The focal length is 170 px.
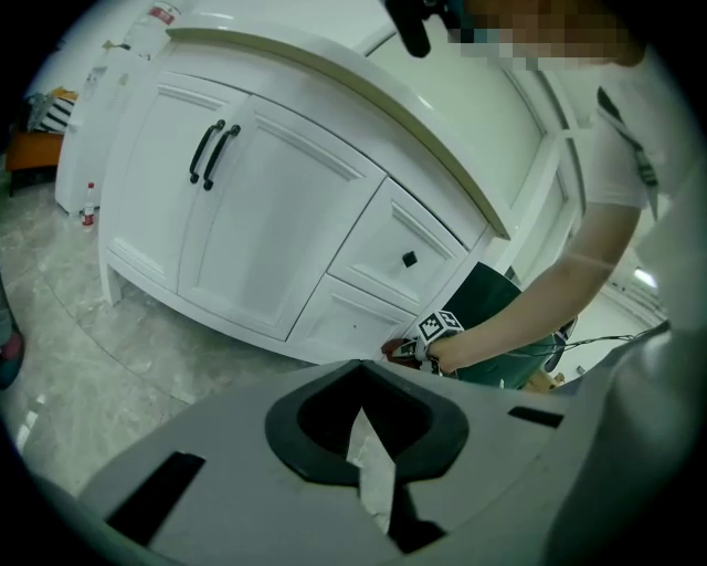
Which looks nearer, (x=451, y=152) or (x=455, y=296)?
(x=451, y=152)

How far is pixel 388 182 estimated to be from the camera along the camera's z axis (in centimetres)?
27.5

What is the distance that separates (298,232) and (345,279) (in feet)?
0.429

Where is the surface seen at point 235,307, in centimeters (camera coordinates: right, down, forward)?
(-27.0, 5.9, 32.5)

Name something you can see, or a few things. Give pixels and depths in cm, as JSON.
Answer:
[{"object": "white cabinet", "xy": [255, 209], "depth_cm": 25.6}]

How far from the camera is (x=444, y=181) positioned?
289mm

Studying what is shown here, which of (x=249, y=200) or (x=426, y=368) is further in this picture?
(x=426, y=368)

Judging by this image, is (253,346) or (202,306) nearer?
(202,306)

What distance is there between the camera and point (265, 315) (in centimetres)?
34.9

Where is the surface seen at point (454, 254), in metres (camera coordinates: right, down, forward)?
(0.239, -0.065, 0.369)

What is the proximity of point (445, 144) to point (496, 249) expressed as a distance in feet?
4.210

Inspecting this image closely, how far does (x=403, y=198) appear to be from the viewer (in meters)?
0.291

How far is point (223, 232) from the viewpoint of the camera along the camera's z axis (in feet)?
0.845

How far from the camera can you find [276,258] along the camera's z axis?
0.301 metres

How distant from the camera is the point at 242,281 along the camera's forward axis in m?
0.306

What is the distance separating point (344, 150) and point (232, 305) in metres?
0.384

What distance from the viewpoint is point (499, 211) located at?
29.8cm

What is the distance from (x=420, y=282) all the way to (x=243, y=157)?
0.444 metres
